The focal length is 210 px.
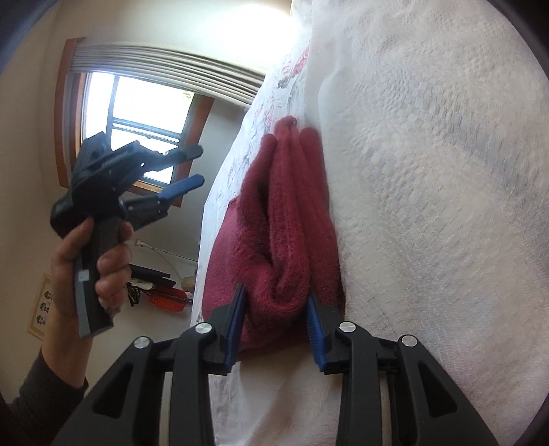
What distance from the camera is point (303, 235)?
128 millimetres

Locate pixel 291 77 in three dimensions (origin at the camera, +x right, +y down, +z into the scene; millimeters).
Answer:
(42, -391, 423)

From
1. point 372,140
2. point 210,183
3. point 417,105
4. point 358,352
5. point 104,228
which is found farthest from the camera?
point 210,183

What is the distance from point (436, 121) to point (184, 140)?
214.1 cm

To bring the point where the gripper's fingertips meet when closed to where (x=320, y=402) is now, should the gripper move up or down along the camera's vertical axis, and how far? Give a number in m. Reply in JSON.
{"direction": "down", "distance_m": 0.063}

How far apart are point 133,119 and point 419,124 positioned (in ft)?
7.933

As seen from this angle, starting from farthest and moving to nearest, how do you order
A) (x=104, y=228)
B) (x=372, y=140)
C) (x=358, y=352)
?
(x=104, y=228)
(x=372, y=140)
(x=358, y=352)

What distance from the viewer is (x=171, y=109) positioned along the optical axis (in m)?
1.603

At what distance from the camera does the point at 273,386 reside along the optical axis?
145 mm

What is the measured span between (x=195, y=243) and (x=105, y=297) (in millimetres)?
2805

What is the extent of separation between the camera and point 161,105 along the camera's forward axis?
155.0cm

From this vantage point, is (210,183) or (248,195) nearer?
(248,195)

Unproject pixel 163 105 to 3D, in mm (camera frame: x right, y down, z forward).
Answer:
(-1071, -1242, 1551)

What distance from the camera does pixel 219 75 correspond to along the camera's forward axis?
1.236 metres

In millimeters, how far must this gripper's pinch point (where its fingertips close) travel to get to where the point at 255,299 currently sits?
20

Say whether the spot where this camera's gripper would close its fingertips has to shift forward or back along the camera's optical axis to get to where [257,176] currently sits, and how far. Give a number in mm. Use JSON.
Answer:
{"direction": "forward", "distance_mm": 40}

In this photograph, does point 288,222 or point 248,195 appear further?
point 248,195

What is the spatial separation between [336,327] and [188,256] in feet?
10.260

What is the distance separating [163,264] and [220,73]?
2429 mm

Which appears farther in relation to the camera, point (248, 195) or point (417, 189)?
point (248, 195)

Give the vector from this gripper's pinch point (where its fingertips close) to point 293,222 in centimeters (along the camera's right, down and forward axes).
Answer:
(1.1, -4.4, 0.0)

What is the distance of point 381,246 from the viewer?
0.095m

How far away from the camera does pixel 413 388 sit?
1.60 inches

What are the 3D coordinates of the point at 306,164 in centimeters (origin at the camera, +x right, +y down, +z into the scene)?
(2.7, -5.9, 17.2)

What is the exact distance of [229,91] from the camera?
1.341m

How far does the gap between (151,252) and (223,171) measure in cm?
200.8

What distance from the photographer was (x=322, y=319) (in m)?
0.087
